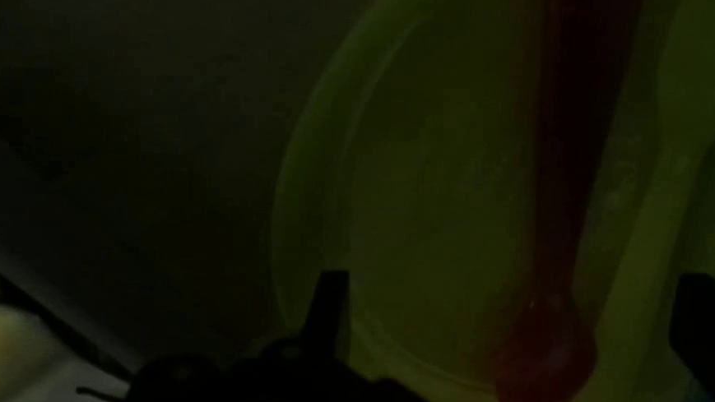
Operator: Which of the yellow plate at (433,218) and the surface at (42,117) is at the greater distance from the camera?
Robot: The yellow plate at (433,218)
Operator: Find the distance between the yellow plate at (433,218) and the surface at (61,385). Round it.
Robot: 10 cm
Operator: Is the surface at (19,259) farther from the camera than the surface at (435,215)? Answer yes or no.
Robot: No
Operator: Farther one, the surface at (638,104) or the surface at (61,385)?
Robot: The surface at (638,104)
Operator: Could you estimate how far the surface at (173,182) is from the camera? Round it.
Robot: 15 cm
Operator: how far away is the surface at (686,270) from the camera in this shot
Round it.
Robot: 17 cm
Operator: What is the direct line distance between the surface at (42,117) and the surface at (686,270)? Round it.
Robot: 17 cm
